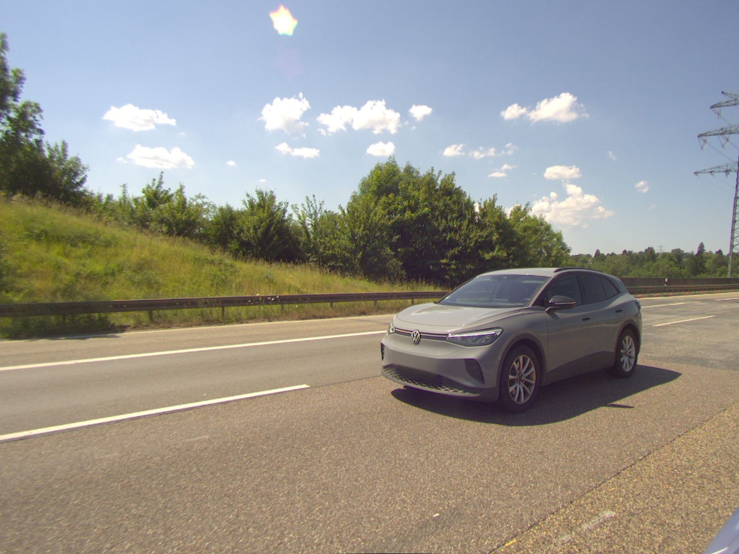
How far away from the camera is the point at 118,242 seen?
18.3m

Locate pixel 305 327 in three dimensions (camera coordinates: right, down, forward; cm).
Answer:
(-175, 133, 1269)

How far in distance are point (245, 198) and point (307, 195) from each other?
385cm

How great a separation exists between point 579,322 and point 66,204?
87.9ft

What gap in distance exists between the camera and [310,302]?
1608cm

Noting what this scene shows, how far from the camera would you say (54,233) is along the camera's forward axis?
16945mm

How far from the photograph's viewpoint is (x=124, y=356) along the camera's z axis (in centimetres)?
833

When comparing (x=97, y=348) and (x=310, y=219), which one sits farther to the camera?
(x=310, y=219)

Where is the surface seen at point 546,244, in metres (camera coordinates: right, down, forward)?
(13.34, -2.37, 33.87)

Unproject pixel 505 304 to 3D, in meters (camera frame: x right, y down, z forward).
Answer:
(1.69, 0.33, 5.64)

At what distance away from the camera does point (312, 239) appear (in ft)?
94.5

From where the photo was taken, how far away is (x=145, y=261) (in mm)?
17825

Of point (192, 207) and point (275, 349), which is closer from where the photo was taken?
point (275, 349)

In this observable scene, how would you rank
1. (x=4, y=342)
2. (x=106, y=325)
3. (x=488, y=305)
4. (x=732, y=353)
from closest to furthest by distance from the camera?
(x=488, y=305), (x=732, y=353), (x=4, y=342), (x=106, y=325)

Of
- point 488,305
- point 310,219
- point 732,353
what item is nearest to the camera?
point 488,305

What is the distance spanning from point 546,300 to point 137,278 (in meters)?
15.1

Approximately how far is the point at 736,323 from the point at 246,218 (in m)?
24.0

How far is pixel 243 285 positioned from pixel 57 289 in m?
6.12

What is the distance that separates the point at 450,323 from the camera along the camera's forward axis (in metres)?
5.29

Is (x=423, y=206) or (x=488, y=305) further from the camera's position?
(x=423, y=206)

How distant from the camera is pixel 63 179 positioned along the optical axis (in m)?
23.4

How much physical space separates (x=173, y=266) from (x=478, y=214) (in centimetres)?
1988

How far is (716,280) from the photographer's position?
4703 centimetres
